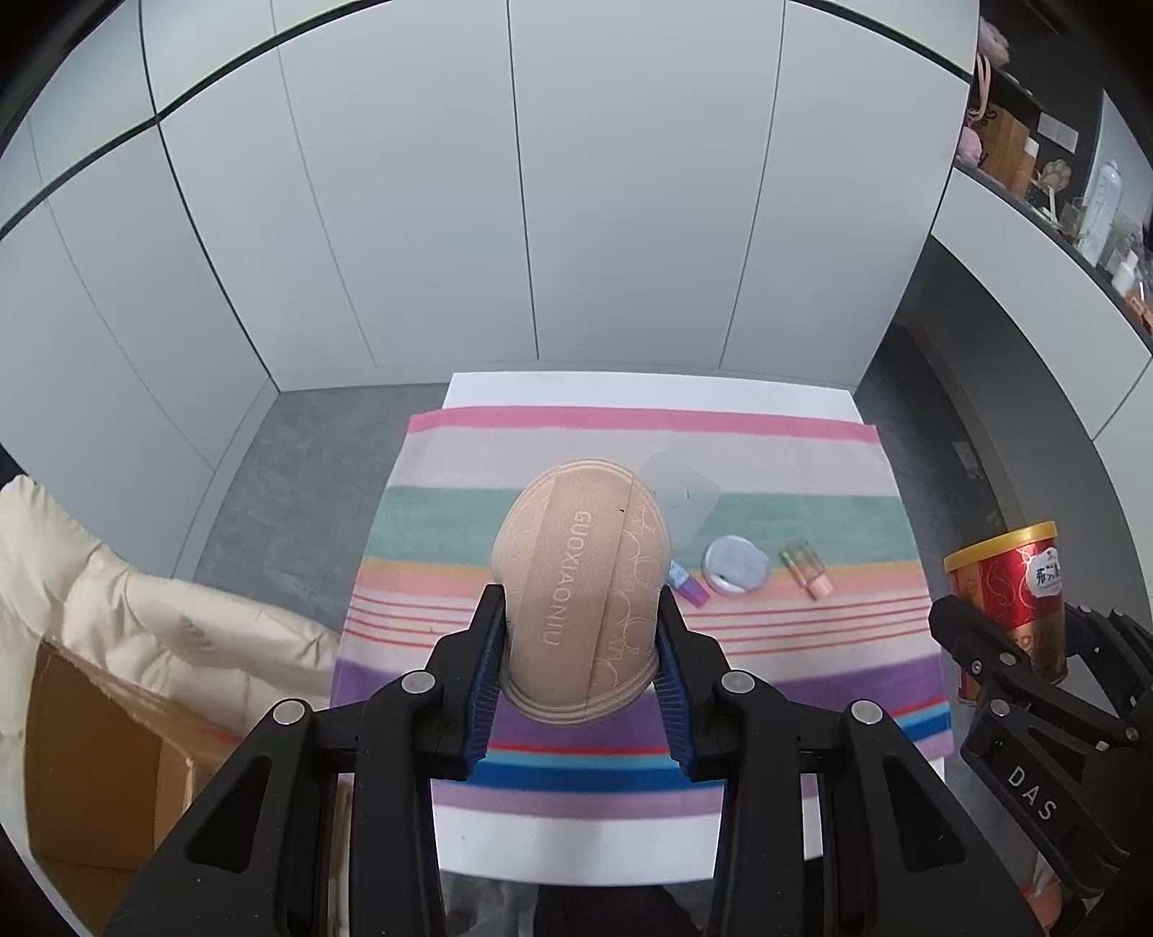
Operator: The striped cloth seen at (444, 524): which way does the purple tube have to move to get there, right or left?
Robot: left
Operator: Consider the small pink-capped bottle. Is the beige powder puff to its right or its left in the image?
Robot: left
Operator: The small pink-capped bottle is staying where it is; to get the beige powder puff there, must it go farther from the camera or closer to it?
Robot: farther
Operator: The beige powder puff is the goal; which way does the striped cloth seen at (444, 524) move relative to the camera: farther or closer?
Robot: closer
